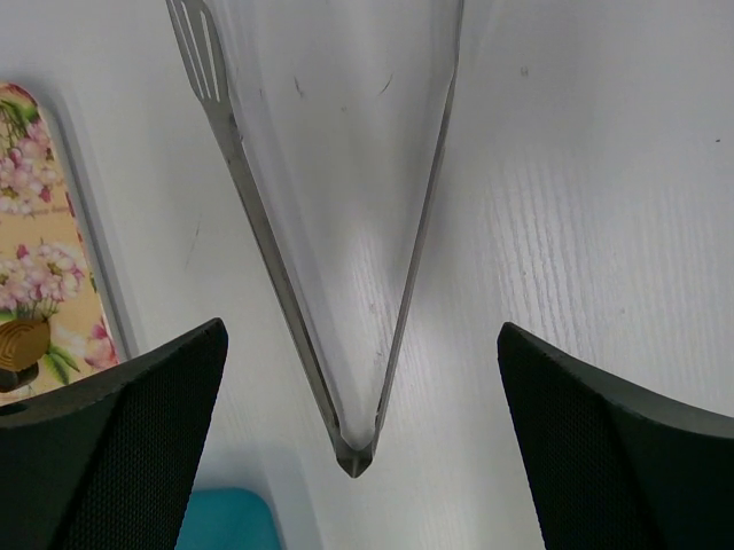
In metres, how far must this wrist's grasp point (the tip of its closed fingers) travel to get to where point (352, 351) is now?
0.118

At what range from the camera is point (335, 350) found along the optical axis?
0.265 m

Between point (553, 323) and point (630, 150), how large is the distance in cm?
9.6

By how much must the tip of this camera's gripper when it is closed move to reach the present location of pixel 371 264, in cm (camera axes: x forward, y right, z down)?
(10.1, 0.4, -2.4)

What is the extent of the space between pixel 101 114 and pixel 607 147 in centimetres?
27.1

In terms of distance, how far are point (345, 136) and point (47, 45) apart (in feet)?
0.566

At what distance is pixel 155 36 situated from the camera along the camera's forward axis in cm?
23.6

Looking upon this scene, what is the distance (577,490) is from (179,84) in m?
0.255

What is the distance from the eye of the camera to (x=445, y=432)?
0.269 meters

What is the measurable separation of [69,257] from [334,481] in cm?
21.6

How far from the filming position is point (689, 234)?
0.227 metres

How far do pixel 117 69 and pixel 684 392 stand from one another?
35.8cm

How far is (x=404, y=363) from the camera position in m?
0.262

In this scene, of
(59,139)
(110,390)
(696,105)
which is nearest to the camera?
(110,390)

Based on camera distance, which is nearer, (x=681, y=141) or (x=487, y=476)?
(x=681, y=141)

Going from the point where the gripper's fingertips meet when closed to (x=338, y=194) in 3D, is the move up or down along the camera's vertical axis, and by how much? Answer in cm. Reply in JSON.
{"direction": "up", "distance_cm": 6.1}

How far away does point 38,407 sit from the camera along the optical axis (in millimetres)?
76

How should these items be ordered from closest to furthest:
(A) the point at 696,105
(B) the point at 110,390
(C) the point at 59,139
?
1. (B) the point at 110,390
2. (A) the point at 696,105
3. (C) the point at 59,139

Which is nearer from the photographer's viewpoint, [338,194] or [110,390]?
[110,390]

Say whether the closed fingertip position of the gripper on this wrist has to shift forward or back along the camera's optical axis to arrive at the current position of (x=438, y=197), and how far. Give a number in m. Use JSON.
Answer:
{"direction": "forward", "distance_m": 0.089}

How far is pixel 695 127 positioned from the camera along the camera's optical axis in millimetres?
216

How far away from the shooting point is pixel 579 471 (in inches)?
3.59

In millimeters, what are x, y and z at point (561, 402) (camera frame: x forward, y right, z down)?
(100, 43, 29)

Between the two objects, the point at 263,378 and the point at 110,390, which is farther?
the point at 263,378

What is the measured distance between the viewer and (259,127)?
241mm

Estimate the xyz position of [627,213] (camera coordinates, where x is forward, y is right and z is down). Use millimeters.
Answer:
(228, 133, -31)

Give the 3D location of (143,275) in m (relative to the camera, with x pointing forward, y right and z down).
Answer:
(0.269, -0.135, 0.001)
